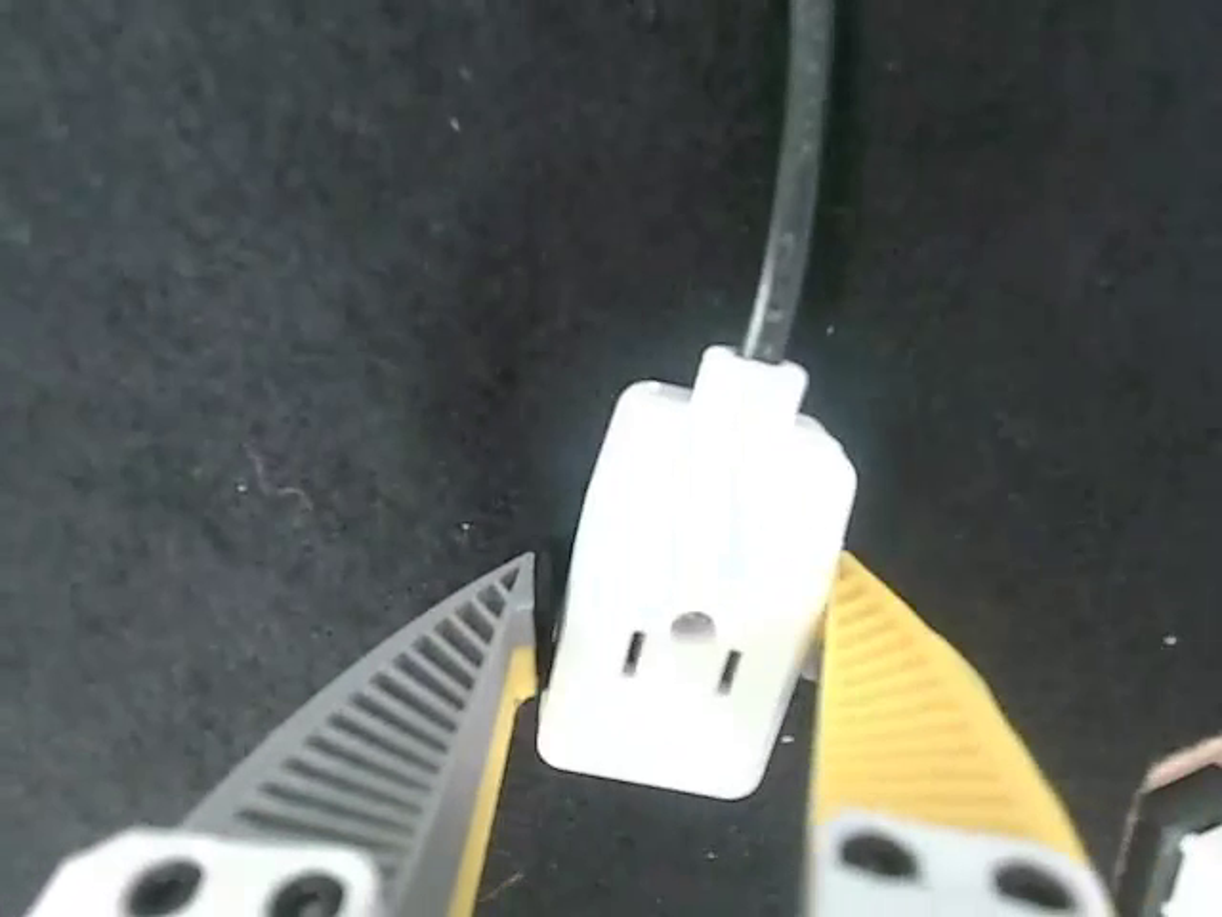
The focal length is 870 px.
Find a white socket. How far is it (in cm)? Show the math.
Pixel: (716, 497)
Endpoints: (648, 783), (828, 62)
Apparent size = sqrt((828 - 648)^2 + (783 - 62)^2) = 743 px
True size: about 8.9 cm
Depth = focal length * true size / apparent size = 870 * 8.9 / 743 = 10.4 cm
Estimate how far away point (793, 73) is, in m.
0.10
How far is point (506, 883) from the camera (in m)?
0.14
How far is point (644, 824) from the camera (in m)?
0.14
